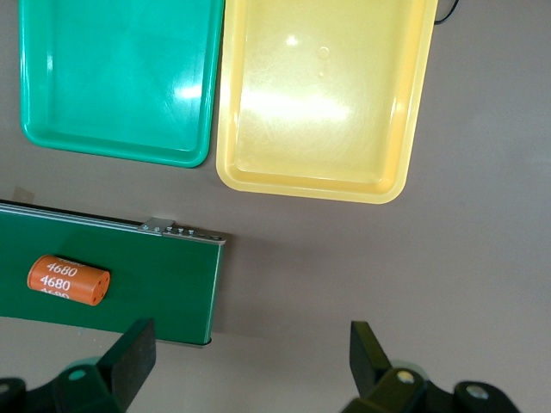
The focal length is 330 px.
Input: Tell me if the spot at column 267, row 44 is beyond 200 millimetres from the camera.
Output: Yes.
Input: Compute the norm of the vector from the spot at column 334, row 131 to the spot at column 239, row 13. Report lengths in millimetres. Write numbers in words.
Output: One hundred ninety-seven millimetres.
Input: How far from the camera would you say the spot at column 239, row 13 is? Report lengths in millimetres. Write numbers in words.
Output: Four hundred twenty-three millimetres.
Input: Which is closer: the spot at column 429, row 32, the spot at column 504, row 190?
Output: The spot at column 429, row 32.
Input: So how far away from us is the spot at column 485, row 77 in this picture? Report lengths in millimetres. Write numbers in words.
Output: Four hundred sixty-two millimetres.
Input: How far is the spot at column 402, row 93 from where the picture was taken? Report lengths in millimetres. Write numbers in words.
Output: Four hundred fifty-seven millimetres.
